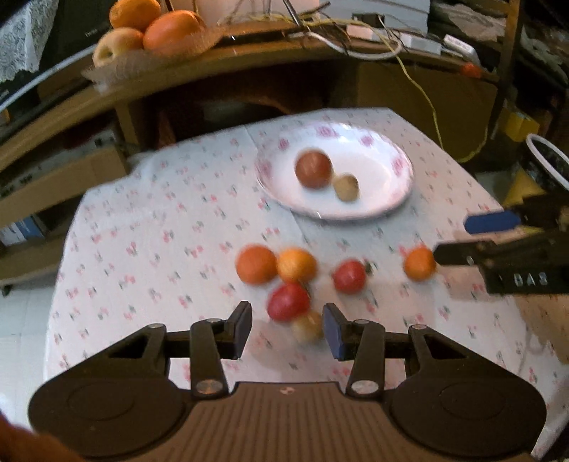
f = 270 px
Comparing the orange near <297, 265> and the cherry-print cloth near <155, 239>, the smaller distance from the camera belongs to the orange.
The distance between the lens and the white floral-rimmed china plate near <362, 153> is 326 millimetres.
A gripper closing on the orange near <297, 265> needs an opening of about 34 millimetres.
